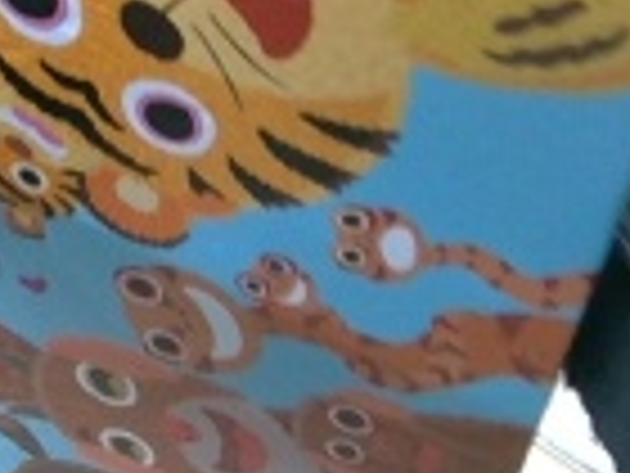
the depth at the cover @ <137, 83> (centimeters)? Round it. 8 cm
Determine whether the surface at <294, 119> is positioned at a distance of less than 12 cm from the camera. Yes
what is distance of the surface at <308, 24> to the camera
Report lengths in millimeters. 70 mm
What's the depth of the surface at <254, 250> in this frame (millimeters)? 89 mm
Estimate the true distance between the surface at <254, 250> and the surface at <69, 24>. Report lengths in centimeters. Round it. 3 cm
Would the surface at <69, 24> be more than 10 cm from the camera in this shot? No
